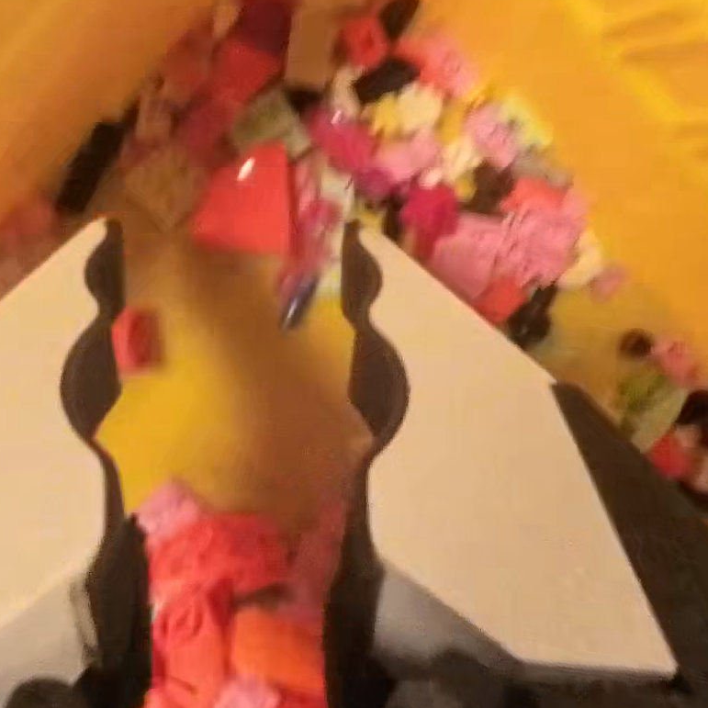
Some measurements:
Say which is more distant from the camera: the spot at pixel x=598, y=243 or the spot at pixel x=400, y=466.
The spot at pixel x=598, y=243.
The spot at pixel x=569, y=622 — depth?
7.2 centimetres.
Report the depth value at the spot at pixel x=217, y=420.
19.4 centimetres.
At what distance from the camera does the spot at pixel x=26, y=432 appear?
8.2 centimetres.
What is the direct line distance between the spot at pixel x=569, y=622 and the spot at pixel x=217, y=420?
13.5 centimetres.
How far does the spot at pixel x=570, y=190 sit from the spot at pixel x=400, y=466?
13.3 centimetres.
Range to the spot at pixel x=267, y=542?
20.0 centimetres.
Tell me how far it is between the spot at pixel x=267, y=542 and the spot at pixel x=598, y=243.
11.6 centimetres.
